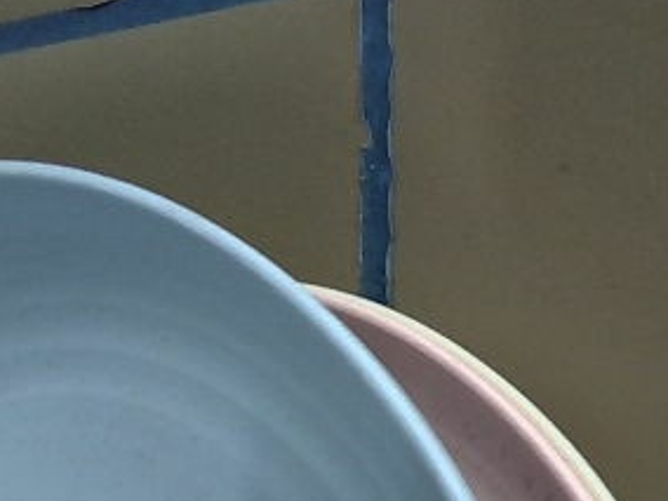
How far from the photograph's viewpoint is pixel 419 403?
21.7 cm

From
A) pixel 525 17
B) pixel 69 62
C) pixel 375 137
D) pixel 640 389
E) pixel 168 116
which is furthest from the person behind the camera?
pixel 69 62

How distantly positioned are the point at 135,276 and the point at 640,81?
0.11 m

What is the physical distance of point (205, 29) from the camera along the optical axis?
0.30 metres

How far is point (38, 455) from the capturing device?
21.9 centimetres

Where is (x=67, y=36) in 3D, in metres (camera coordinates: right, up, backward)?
(-0.076, 0.062, -0.335)

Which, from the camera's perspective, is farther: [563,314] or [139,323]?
[563,314]

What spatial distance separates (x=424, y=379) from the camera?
0.21 metres

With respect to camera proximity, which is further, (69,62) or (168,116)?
(69,62)

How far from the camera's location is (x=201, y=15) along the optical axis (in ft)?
1.01

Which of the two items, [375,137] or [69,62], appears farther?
[69,62]

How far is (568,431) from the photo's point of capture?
0.764ft

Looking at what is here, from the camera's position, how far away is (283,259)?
0.924 feet

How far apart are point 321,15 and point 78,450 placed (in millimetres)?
128

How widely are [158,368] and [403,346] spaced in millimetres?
47

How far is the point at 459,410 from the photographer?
0.683 feet

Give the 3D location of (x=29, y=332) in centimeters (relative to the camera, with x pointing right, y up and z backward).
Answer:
(-5.8, -1.6, -21.7)

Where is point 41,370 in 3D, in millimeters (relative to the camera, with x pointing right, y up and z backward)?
(-56, -23, -218)

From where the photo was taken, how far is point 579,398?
232mm

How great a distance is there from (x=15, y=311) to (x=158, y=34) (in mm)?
121

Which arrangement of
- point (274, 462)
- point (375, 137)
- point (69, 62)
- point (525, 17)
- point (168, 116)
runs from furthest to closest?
point (69, 62) → point (168, 116) → point (375, 137) → point (525, 17) → point (274, 462)

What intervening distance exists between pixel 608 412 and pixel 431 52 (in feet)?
0.32

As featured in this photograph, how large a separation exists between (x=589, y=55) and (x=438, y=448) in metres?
0.11
